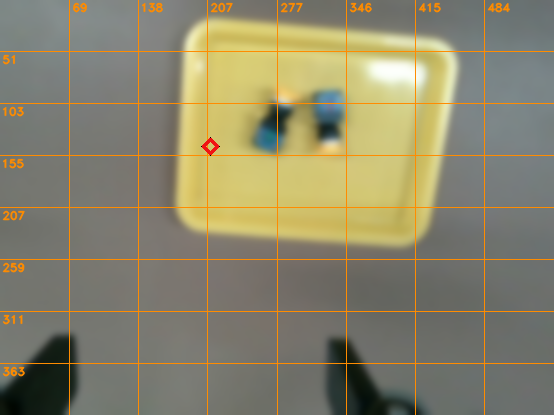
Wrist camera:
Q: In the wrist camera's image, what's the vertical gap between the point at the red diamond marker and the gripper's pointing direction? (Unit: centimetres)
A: 7.2 up
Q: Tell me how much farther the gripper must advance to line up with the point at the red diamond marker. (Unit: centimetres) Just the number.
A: 41.3
